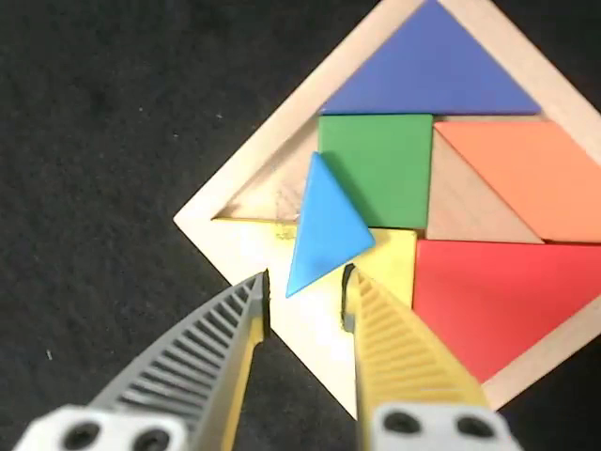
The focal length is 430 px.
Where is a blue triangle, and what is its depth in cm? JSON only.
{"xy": [325, 225], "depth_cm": 13.5}
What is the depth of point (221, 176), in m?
0.152
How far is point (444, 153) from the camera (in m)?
0.135
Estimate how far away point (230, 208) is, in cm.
15.4
